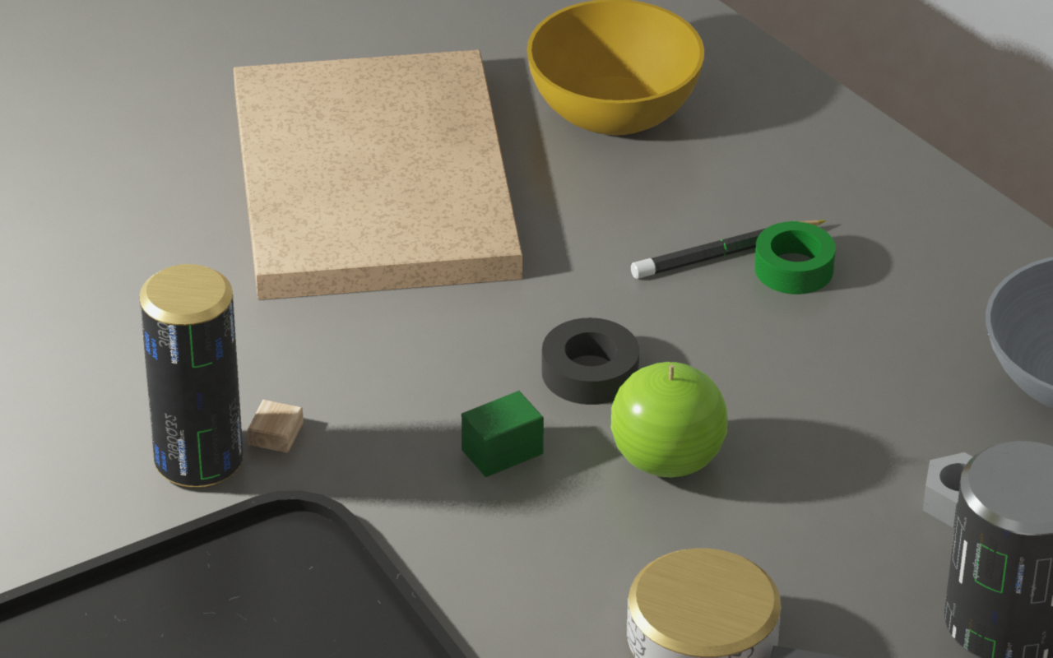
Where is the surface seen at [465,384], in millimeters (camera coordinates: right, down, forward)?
(-38, 34, 2066)

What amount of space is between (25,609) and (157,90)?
49.9cm

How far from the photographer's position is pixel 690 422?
196.3 cm

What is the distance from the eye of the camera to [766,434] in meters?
2.033

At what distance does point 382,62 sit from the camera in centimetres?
228.3

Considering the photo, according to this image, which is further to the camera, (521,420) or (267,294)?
(267,294)

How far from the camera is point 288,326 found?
2106 mm

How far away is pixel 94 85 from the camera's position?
2.298m

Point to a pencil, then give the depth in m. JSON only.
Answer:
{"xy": [698, 253], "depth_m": 2.150}

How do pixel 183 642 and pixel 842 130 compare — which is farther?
pixel 842 130

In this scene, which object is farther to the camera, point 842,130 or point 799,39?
point 799,39

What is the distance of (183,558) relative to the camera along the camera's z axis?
1.944 metres

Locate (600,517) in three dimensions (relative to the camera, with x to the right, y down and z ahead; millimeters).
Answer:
(43, 111, 1977)

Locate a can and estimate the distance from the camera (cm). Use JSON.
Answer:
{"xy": [702, 607], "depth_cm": 187.2}

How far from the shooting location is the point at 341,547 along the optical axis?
195.3 centimetres

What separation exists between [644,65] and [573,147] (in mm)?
91

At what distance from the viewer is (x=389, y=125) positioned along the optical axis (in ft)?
7.316

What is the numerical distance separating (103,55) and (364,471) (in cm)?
46.2

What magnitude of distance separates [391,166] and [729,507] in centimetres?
36.3
